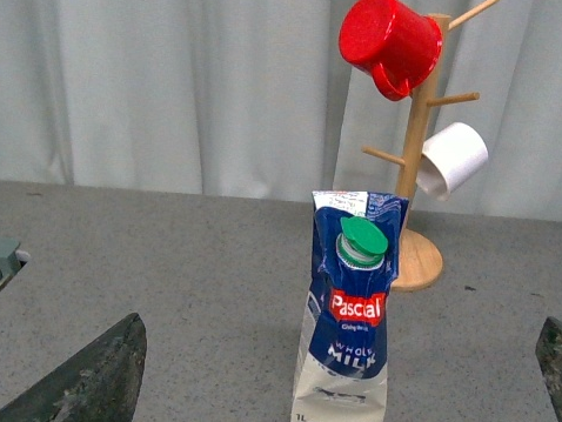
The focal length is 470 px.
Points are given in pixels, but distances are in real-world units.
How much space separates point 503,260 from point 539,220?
150 mm

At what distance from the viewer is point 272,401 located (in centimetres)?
40.5

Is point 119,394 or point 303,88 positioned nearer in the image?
point 119,394

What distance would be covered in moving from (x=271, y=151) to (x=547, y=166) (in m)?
0.399

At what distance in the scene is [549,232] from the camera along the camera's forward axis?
68.6cm

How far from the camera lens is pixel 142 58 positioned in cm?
64.0

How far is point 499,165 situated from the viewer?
0.680 meters

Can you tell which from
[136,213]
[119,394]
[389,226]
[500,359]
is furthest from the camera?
[136,213]

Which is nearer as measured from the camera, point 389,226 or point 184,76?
point 389,226

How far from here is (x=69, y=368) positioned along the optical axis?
7.8cm

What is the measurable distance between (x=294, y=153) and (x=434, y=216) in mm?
233

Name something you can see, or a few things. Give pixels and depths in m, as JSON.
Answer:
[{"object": "milk", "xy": [346, 319], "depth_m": 0.283}]

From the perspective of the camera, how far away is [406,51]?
42.0 centimetres

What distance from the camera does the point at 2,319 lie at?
48.2cm

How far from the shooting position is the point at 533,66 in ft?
1.994

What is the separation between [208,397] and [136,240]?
276 mm

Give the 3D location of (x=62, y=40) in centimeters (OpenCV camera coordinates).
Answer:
(-28.6, -22.3, 64.0)

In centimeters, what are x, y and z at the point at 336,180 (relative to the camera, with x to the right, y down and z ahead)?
(8.2, -4.4, 69.3)
